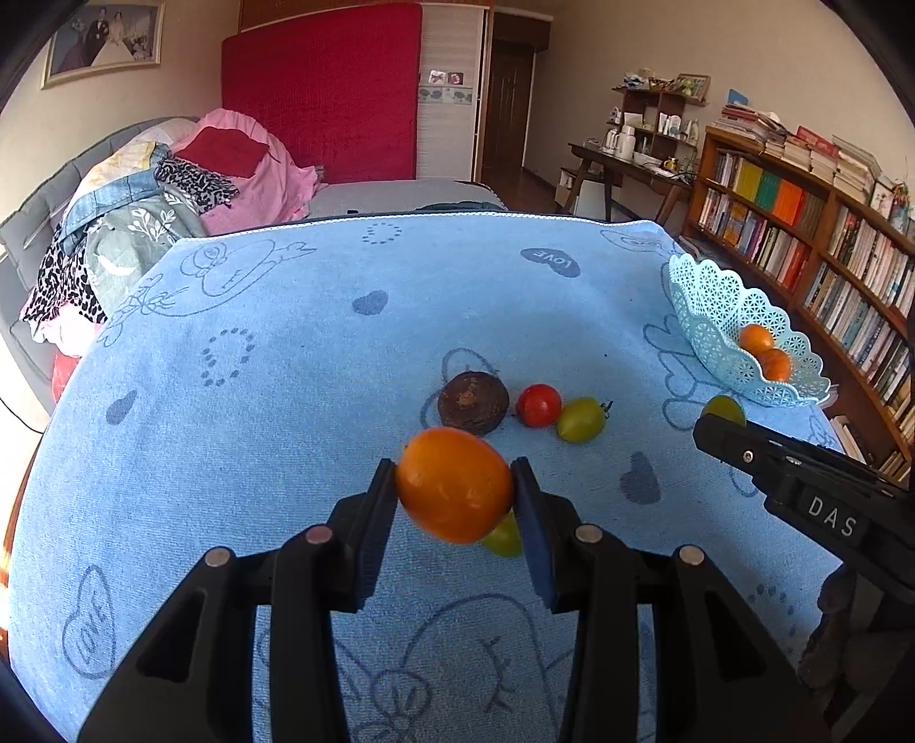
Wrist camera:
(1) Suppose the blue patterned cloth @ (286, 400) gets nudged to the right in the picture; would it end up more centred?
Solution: Yes.
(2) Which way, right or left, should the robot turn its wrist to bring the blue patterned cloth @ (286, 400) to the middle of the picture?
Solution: Left.
